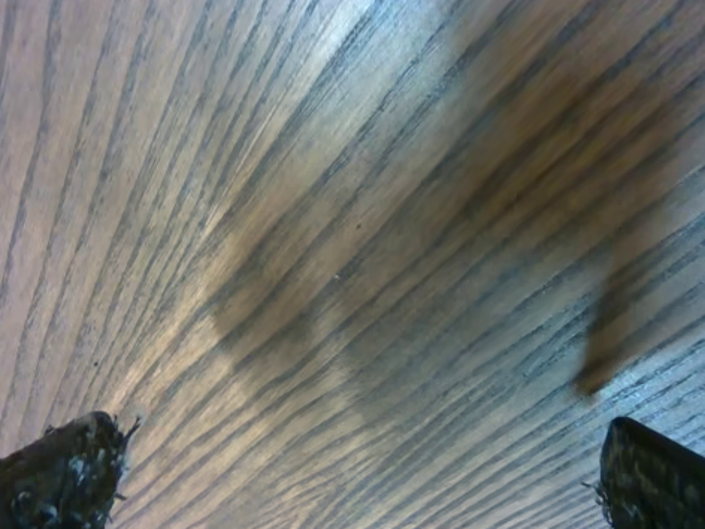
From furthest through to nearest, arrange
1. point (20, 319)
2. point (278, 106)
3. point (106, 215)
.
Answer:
point (20, 319), point (106, 215), point (278, 106)

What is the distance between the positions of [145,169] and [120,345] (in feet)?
0.196

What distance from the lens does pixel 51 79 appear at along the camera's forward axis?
110mm

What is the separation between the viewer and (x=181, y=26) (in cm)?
9.5

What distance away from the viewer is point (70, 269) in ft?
0.448

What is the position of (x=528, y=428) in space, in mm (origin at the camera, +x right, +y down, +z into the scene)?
(41, 39, 113)

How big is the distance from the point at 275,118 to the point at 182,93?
2.1 cm

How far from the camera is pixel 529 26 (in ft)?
0.251

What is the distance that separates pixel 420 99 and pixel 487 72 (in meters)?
0.012

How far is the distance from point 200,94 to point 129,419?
113mm

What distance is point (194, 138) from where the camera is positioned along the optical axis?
0.105m

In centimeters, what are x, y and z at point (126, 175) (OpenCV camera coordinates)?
(-5.3, -2.1, 11.5)

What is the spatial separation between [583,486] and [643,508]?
0.037 m

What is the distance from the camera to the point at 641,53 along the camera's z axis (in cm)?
7.3

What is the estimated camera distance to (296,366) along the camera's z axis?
0.127m

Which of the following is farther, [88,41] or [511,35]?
[88,41]

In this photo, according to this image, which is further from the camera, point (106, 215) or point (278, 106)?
point (106, 215)

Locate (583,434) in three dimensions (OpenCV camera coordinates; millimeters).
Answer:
(53, 39, 109)

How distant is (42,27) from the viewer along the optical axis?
0.104m

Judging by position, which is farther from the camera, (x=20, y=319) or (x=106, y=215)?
(x=20, y=319)

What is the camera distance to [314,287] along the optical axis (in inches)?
4.46

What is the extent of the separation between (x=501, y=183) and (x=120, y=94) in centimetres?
8.3

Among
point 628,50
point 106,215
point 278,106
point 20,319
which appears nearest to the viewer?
point 628,50
